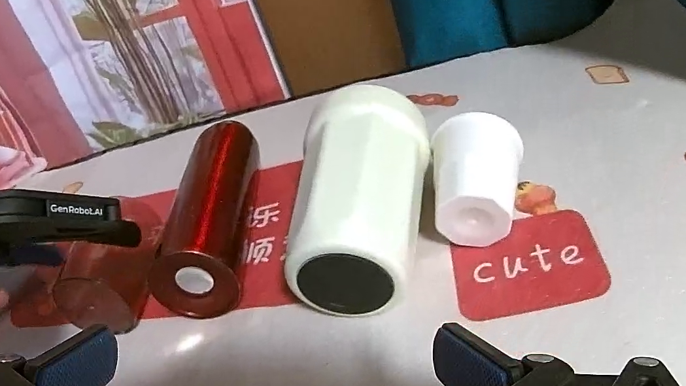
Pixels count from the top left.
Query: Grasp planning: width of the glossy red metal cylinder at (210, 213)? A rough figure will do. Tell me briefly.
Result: Around 58 millimetres, I'd say.
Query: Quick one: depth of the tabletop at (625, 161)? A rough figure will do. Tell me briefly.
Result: Roughly 296 millimetres from the viewpoint.
